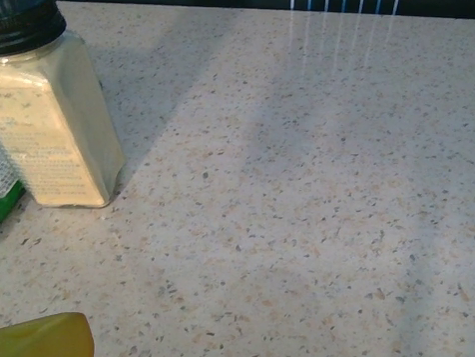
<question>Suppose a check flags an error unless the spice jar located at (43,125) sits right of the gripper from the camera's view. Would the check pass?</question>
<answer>no</answer>
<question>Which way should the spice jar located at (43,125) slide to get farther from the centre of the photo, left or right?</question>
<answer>left</answer>
